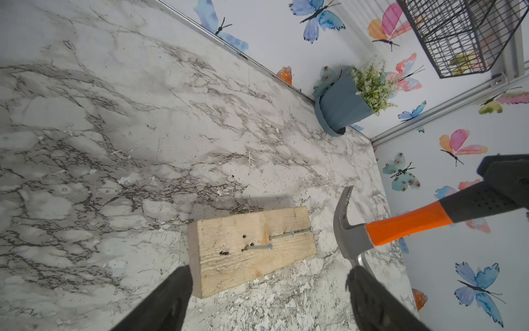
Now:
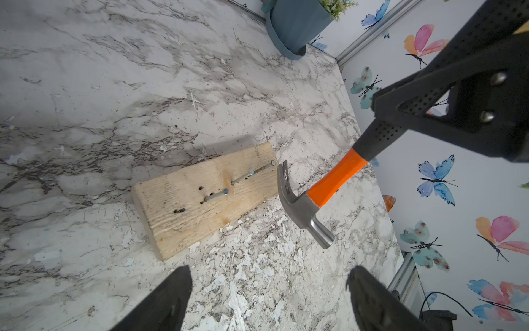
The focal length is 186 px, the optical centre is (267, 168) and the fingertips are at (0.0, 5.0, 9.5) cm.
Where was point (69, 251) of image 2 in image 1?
[132, 264]
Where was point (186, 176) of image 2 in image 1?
[236, 222]
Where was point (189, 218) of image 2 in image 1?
[230, 262]
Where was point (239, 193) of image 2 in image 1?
[274, 249]
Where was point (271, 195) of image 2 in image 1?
[300, 258]
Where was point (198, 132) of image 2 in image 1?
[248, 184]
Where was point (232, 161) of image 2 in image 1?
[273, 217]
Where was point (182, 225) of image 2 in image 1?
[223, 267]
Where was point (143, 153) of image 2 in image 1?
[204, 193]
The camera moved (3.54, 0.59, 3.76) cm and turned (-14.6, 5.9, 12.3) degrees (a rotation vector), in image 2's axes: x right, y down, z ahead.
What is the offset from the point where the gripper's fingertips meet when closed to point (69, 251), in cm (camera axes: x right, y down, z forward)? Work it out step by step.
Match in image 1: (132, 264)
Lens distortion: small
Corrected for the turn = (132, 264) rotated by (14.6, -5.9, -12.3) degrees = (137, 241)
Disparity in x = 137 - 69 = 68 px
Pixels from centre = 137 - 267 = -130 px
Depth = (focal length * move right - pixels from centre * move ahead) / disparity = (186 * 3.54 - (-130) * 3.76) / 68 = (658.44 - (-488.8)) / 68 = 1147.24 / 68 = 16.9 cm
Right of the camera ≈ -18.1 cm
Down from the camera ≈ 7.0 cm
From the fingertips = (right, down, depth) - fingertips = (-18.1, 7.0, 16.9) - (0.0, 5.0, 9.5) = (-18.1, 2.0, 7.4) cm
Between the fingers? no
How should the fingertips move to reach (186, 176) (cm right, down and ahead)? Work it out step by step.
Match in image 1: (236, 222)
Lens distortion: small
Corrected for the turn = (236, 222) rotated by (14.6, -5.9, -12.3) degrees = (225, 181)
Disparity in x = 225 - 186 = 39 px
Pixels from centre = 225 - 267 = -42 px
Depth = (focal length * move right - pixels from centre * move ahead) / disparity = (186 * 3.54 - (-42) * 3.76) / 39 = (658.44 - (-157.92)) / 39 = 816.36 / 39 = 20.9 cm
Right of the camera = (x - centre x) * depth / focal length = (186 - 267) * 20.9 / 186 = -9.1 cm
Down from the camera = (y - centre y) * depth / focal length = (176 - 168) * 20.9 / 186 = 0.9 cm
From the fingertips = (right, down, depth) - fingertips = (-9.1, 0.9, 20.9) - (0.0, 5.0, 9.5) = (-9.1, -4.1, 11.4) cm
Between the fingers? no
